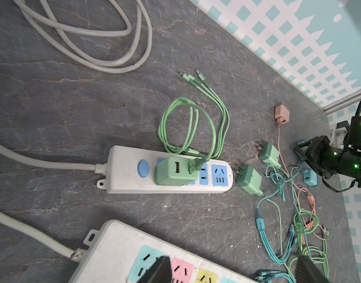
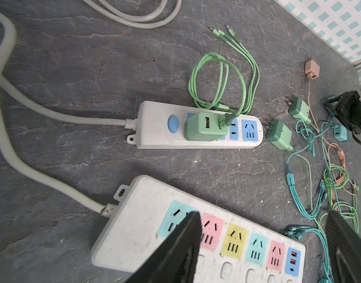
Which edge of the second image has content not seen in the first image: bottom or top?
bottom
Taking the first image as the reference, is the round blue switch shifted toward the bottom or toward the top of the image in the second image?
toward the top
